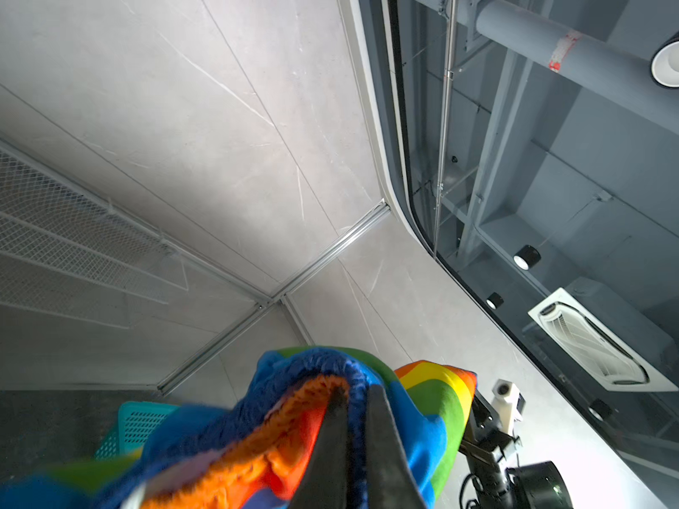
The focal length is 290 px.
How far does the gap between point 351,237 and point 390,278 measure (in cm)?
19.4

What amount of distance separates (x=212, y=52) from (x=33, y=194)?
0.32 meters

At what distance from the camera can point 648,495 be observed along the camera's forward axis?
2.041ft

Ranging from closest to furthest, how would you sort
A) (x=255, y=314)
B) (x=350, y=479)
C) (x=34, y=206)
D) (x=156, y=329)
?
(x=350, y=479) → (x=34, y=206) → (x=156, y=329) → (x=255, y=314)

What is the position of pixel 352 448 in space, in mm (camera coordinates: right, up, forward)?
(3, -44, 71)

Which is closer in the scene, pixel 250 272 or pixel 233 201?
pixel 233 201

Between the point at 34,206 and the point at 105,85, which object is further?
the point at 34,206

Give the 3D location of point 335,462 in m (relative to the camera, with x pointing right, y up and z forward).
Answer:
(-0.001, -0.041, 0.062)

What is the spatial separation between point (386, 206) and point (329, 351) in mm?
924

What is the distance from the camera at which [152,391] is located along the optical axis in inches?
36.28

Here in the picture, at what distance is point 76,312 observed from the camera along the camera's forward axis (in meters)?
0.63

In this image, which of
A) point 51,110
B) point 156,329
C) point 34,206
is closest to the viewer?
point 51,110

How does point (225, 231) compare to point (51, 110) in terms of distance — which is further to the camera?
point (225, 231)

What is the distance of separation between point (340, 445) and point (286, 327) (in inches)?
37.16

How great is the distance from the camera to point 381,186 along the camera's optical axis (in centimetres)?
91.4

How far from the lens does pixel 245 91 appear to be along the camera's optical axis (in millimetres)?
489

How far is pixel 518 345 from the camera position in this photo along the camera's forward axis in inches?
33.36

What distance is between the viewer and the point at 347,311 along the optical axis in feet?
3.05

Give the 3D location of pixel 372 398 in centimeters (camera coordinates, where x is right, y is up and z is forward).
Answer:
(1.0, -3.8, 8.1)

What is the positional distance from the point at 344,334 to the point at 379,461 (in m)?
0.87

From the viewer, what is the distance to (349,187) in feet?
2.74

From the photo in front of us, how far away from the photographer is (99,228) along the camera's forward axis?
0.53 m

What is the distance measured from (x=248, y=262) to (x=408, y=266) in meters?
0.49
